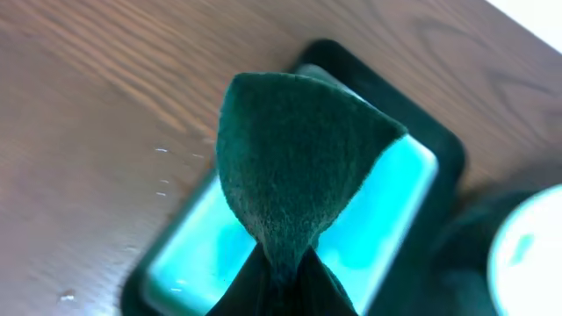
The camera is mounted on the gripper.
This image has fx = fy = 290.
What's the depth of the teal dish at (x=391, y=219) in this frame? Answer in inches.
Around 10.7 inches.

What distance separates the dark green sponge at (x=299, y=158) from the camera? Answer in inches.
3.4 inches or so.

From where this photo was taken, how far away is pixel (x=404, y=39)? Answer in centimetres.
The depth is 32.3 centimetres.

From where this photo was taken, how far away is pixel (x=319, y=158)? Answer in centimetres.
I'd say 8.6 centimetres.

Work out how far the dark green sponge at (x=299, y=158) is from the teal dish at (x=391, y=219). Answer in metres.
About 0.219 metres, straight-line.

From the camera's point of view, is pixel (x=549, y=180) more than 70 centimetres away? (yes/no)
No

